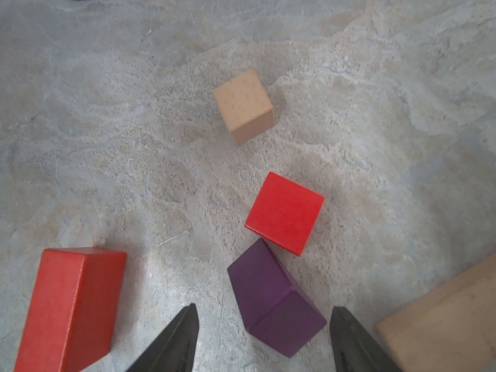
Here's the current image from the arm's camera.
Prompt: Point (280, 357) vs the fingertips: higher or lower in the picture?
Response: Lower.

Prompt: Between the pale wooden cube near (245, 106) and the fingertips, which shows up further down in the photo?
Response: The fingertips.

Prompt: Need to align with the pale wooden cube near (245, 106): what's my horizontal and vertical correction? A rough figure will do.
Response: 1cm left, then 7cm up.

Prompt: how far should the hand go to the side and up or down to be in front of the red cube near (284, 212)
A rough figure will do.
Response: 1cm right, then 3cm up.

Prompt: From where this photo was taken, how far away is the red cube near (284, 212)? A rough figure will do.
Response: 10cm.

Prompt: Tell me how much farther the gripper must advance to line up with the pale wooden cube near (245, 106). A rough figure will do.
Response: 7cm.

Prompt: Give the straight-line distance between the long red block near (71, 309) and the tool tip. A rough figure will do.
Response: 10cm.

